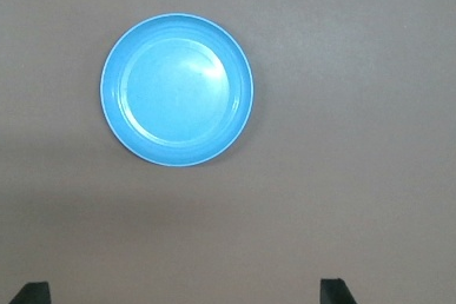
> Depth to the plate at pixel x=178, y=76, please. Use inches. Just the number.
23.6
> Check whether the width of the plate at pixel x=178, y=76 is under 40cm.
Yep.
